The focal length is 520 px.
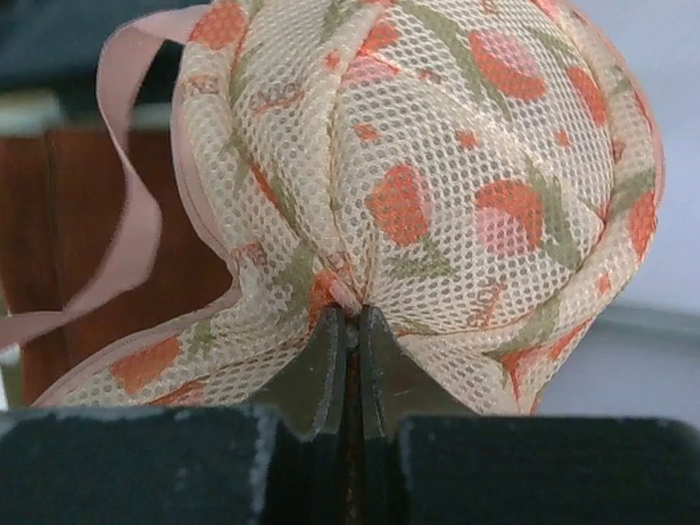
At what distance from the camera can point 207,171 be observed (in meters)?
0.141

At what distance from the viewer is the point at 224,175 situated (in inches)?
5.54

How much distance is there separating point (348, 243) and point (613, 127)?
0.106m

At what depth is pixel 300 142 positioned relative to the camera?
0.135 meters

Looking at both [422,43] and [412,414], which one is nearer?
[412,414]

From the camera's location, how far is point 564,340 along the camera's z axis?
6.14 inches

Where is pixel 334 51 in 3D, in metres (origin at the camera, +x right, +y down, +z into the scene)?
(-0.004, -0.058, 0.143)

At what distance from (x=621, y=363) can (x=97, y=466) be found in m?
0.589

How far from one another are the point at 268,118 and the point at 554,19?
11.1 cm

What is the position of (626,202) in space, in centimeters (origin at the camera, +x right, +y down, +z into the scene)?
(8.9, -2.0, 16.7)

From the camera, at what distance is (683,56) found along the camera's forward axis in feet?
1.449

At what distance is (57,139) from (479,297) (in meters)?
0.223

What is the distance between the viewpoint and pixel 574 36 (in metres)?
0.178

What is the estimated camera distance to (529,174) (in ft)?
0.491

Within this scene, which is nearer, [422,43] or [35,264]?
[422,43]

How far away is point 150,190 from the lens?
0.280 meters

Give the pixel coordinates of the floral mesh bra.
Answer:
[418, 162]

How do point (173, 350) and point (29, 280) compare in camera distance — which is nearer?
point (173, 350)
